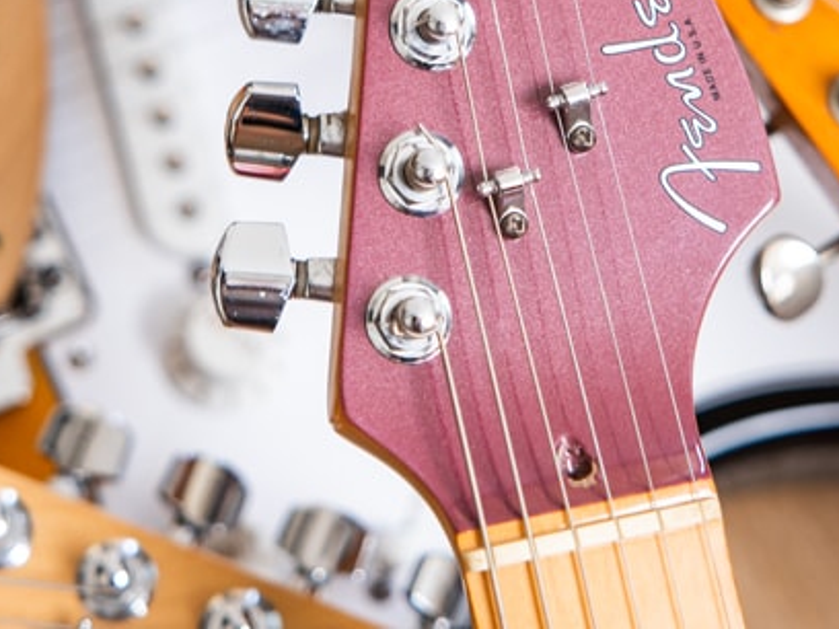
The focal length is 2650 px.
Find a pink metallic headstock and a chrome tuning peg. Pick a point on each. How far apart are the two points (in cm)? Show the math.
Pink metallic headstock: pixel (533, 21), depth ~ 47.5 cm
Chrome tuning peg: pixel (278, 130), depth ~ 45.3 cm
Offset in the image plane ~ 4.8 cm
Depth offset = 47.5 - 45.3 = 2.2 cm
Straight-line distance = sqrt(offset in the image plane**2 + depth offset**2) = sqrt(4.8**2 + 2.2**2) = 5.3 cm
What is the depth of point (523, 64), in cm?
47.4
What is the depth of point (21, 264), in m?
0.574
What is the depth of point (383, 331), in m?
0.458
